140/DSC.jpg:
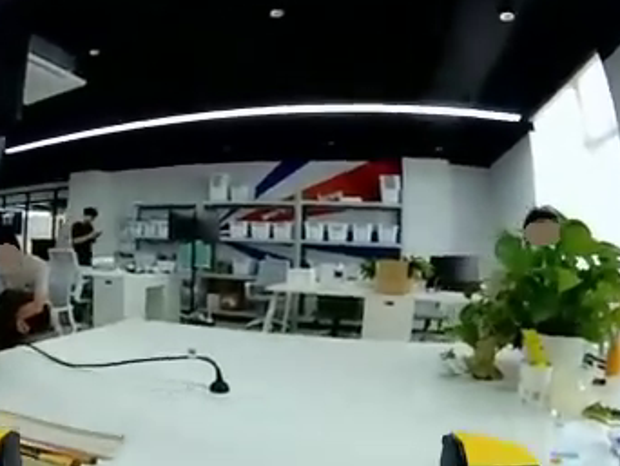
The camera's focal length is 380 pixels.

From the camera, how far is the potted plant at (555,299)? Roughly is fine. about 0.6 m
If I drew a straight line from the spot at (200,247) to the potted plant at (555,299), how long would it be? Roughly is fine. about 3.7 m
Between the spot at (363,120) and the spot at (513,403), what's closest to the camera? the spot at (513,403)
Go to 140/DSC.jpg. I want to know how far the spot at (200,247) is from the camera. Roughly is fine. about 4.0 m
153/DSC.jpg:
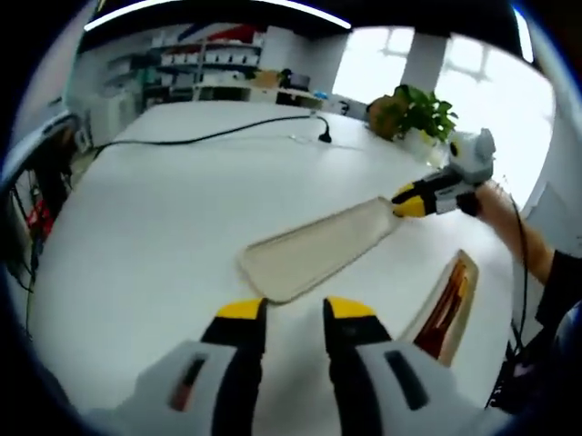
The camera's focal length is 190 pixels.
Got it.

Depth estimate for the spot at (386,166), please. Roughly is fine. about 0.4 m
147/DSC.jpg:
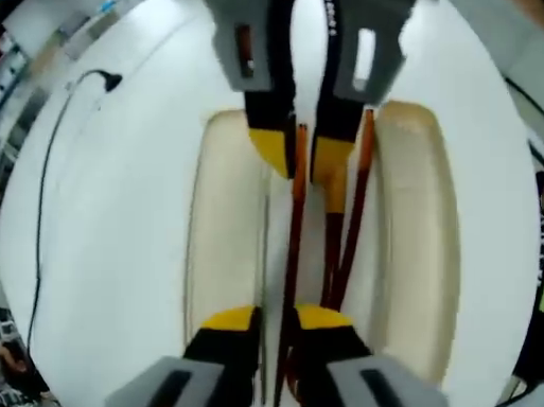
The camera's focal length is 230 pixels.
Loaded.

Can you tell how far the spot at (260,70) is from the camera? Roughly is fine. about 0.1 m
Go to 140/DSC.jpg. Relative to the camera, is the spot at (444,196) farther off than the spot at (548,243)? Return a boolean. true
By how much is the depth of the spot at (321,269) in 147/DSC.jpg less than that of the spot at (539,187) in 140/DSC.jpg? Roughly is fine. 3.4 m
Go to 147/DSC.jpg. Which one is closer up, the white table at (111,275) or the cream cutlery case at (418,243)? the cream cutlery case
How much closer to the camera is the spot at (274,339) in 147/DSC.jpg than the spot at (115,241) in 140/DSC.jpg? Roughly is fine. 5.0 m
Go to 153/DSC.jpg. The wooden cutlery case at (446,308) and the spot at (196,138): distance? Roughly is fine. about 0.4 m
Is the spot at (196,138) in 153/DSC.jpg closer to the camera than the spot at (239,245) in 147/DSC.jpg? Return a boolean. false
